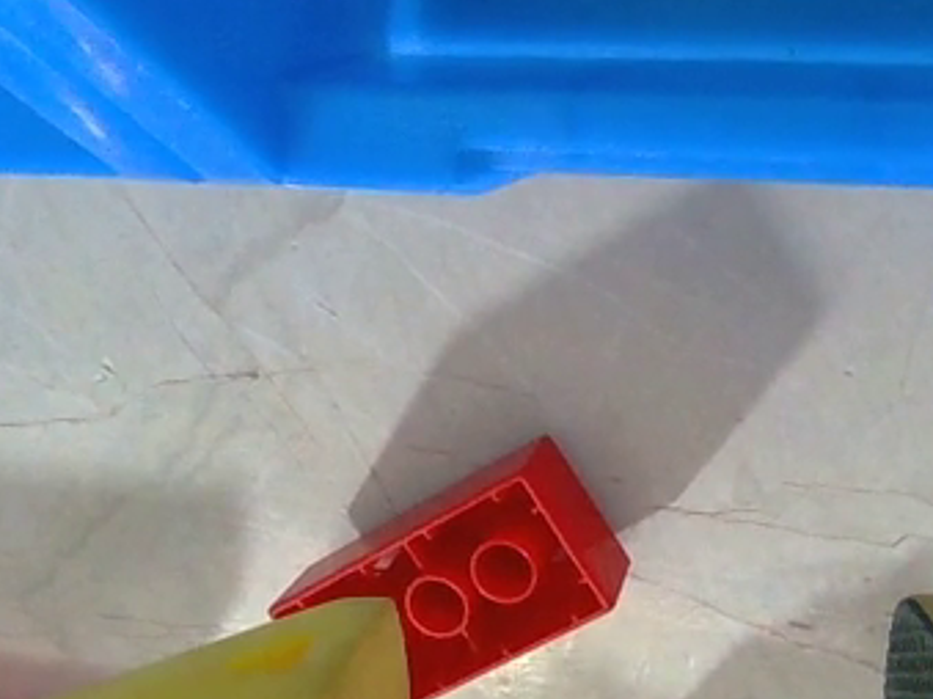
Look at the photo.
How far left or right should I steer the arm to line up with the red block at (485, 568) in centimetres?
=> Roughly 3.0 centimeters left.
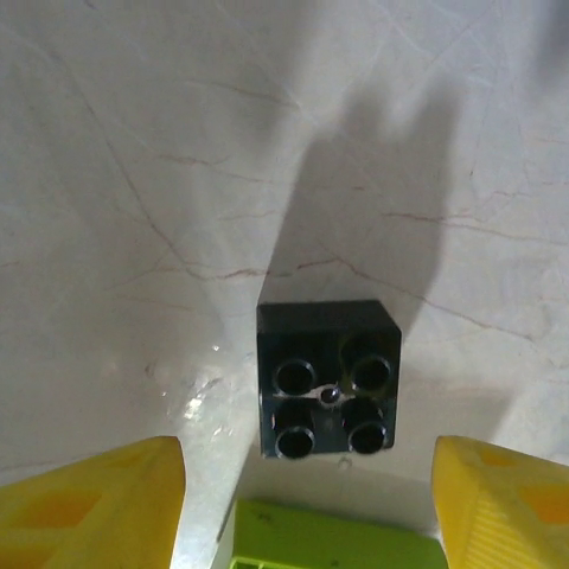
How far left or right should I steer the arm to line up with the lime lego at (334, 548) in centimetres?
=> Roughly 0.8 centimeters right.
